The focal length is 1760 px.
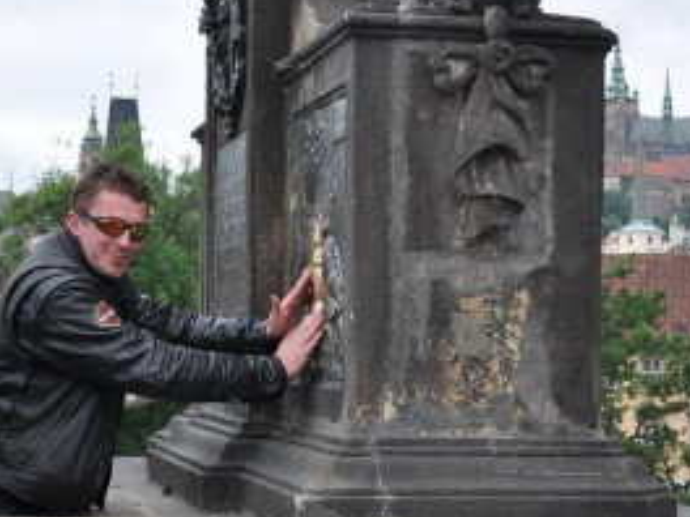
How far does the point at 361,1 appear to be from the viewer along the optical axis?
16.6ft

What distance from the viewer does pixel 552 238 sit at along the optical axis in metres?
4.58

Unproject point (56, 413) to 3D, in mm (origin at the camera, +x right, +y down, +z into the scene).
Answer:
(-761, 410, 4605)

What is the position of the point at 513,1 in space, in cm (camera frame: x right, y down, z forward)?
(43, -65, 449)

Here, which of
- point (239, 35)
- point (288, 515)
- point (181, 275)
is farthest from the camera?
point (181, 275)

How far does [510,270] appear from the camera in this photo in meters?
4.54

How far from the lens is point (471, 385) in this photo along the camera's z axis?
14.7 feet

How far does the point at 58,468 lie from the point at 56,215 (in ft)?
148

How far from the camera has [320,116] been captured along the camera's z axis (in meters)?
4.80

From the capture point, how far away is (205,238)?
20.9 feet

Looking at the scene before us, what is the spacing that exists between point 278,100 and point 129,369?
3.79ft

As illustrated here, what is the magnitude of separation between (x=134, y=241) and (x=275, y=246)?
0.61 meters

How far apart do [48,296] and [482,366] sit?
1.13 m

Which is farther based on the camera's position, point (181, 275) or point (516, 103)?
point (181, 275)

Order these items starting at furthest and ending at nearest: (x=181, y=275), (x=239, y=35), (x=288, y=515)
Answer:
(x=181, y=275) > (x=239, y=35) > (x=288, y=515)

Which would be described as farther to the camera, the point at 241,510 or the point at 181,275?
the point at 181,275

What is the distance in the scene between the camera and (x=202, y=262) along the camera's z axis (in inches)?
247

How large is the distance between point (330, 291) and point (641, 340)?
45.8 meters

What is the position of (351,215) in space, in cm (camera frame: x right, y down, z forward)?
(2, -11, 446)

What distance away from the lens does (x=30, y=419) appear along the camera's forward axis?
461cm

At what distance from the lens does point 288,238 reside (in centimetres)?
517

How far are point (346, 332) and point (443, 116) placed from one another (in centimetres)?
61

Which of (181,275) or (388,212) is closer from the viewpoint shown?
(388,212)
